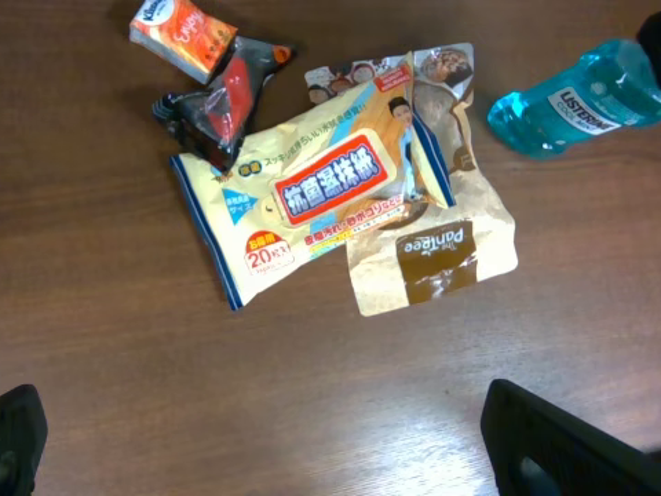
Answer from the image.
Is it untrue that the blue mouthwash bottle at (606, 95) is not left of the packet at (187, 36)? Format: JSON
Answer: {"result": "no"}
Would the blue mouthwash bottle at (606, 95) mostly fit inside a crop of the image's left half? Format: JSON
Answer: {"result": "no"}
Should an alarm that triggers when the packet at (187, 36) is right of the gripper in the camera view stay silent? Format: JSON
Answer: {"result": "yes"}
